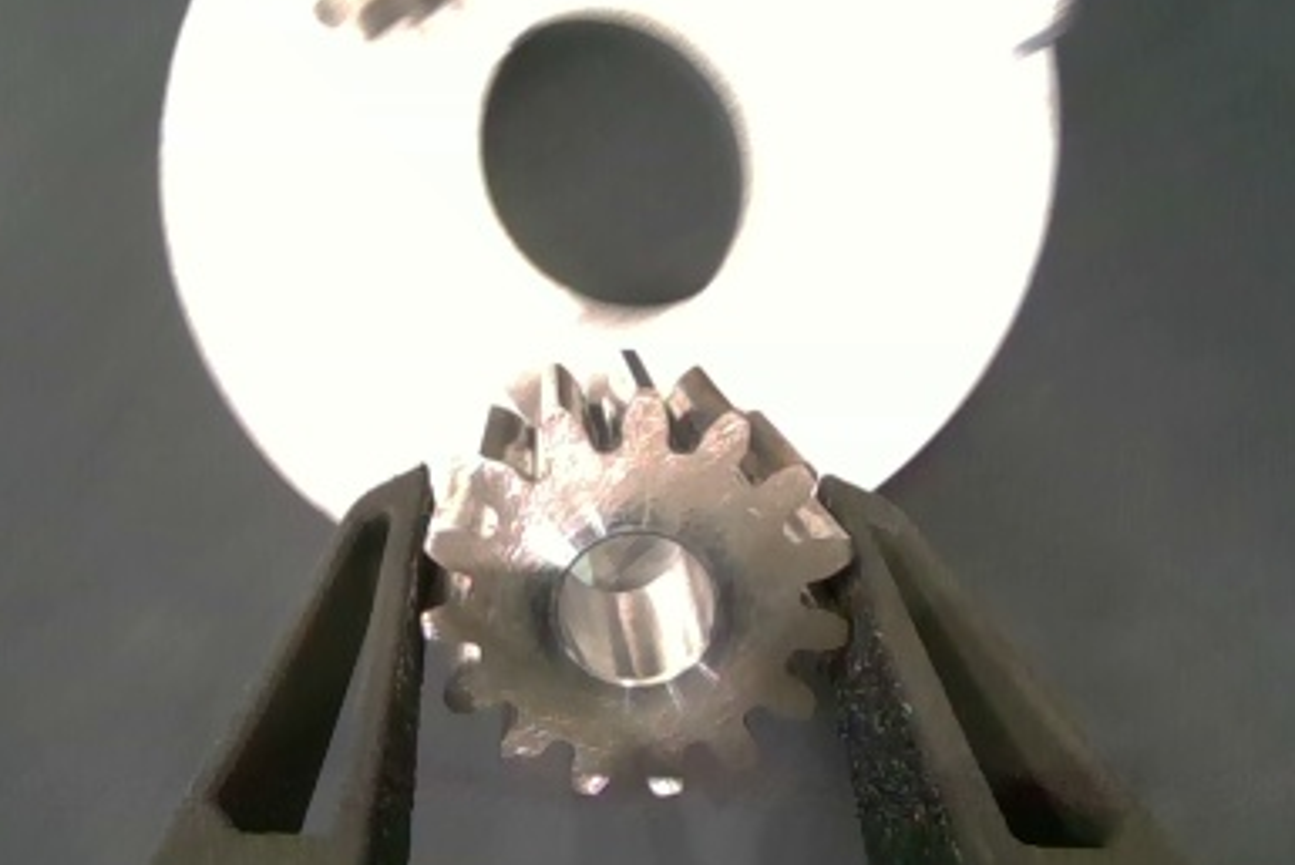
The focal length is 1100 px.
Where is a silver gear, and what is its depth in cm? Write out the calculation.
Location: (637, 540)
Edge pixels: (629, 767), (646, 387)
Size in the image = √((646 - 629)² + (767 - 387)²) = 380 px
Physical size ≈ 3.8 cm
Depth = focal length · physical size / size in the image = 1100 · 3.8 / 380 = 11.0 cm
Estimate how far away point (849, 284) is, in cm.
18.6
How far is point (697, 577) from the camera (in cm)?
10.7
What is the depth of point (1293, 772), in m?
0.209
